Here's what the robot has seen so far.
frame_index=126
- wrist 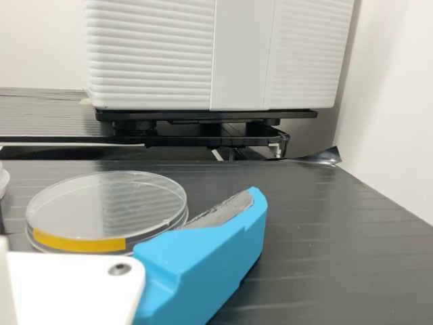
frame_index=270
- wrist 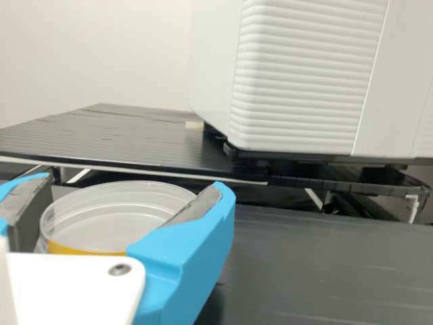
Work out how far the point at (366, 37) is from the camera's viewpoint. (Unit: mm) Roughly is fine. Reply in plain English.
Somewhere near 280 mm.

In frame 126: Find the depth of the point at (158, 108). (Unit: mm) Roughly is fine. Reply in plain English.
Looks like 325 mm.

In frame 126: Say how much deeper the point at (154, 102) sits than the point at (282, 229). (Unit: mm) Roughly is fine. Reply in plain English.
147 mm behind.

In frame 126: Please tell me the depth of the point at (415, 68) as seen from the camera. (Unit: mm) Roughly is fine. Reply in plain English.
Somewhere near 322 mm.

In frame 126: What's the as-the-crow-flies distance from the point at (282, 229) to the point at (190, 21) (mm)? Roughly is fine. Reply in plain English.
Looks like 230 mm.

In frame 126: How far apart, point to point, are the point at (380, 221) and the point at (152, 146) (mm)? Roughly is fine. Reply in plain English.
278 mm or so.

